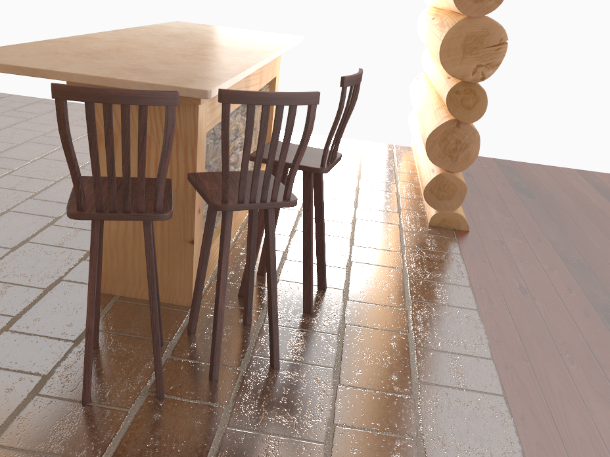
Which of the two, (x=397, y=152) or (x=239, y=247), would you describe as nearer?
(x=239, y=247)

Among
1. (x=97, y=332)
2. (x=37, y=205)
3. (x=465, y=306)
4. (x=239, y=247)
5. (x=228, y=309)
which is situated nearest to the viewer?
(x=97, y=332)

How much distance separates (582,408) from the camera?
276 centimetres

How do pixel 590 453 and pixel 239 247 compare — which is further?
pixel 239 247

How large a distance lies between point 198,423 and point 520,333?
1.93 m

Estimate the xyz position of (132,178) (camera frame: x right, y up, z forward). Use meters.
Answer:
(-0.74, 0.22, 2.51)

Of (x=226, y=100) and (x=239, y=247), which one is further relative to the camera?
(x=239, y=247)

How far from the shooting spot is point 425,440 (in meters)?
2.44

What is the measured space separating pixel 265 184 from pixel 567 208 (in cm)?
416

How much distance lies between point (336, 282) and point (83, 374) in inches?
64.4

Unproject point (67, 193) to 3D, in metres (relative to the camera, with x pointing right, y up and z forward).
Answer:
(-1.87, 0.28, 4.57)

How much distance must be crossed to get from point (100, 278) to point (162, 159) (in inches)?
31.1

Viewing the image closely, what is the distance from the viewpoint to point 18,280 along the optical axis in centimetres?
328

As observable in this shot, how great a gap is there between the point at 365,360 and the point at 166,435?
107 cm

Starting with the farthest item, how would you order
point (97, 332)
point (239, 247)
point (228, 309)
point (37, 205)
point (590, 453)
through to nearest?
point (37, 205) > point (239, 247) > point (228, 309) > point (97, 332) > point (590, 453)

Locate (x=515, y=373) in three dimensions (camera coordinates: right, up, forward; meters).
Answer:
(1.07, -0.74, 2.96)

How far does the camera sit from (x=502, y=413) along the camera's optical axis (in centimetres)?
265

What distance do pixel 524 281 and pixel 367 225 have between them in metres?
1.25

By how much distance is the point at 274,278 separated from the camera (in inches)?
104

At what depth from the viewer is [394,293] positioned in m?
3.61

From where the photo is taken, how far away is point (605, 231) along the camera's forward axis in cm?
509

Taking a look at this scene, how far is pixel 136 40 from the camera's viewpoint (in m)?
3.73

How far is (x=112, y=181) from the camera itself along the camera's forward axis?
208 centimetres
